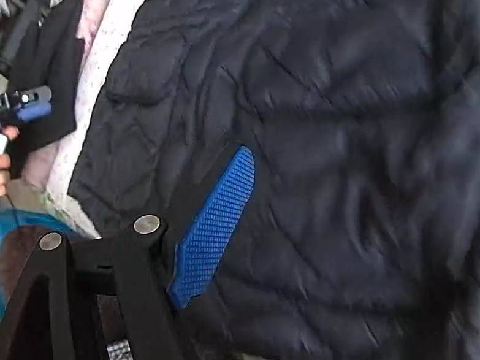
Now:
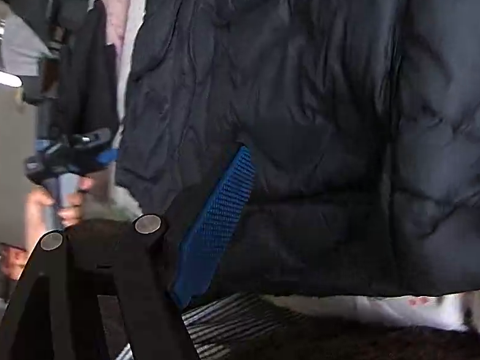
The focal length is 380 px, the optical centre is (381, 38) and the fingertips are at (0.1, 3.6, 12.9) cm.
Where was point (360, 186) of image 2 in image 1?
[413, 315]
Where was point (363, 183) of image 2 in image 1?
[417, 314]
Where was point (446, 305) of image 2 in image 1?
out of view
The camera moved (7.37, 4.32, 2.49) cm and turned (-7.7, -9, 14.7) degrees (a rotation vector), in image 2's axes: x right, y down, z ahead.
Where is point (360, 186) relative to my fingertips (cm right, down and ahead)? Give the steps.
Match in image 1: (413, 315)
Lens distortion: too large to triangulate
Estimated depth ~ 15.0 cm
Right of the camera ~ -0.9 cm
Down from the camera ~ 6.2 cm
Offset = (right, down, depth) - fingertips = (-0.9, 6.2, 15.0) - (0.1, 3.6, 12.9) = (-1.0, 2.6, 2.1) cm
Between the fingers? no
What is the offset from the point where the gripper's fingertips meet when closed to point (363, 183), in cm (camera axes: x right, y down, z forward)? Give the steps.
Match in image 1: (417, 314)
Lens distortion: too large to triangulate
Estimated depth ~ 14.9 cm
Right of the camera ~ -0.7 cm
Down from the camera ~ 6.0 cm
Offset = (right, down, depth) - fingertips = (-0.7, 6.0, 14.9) - (0.1, 3.6, 12.9) = (-0.8, 2.4, 2.0) cm
Between the fingers? no
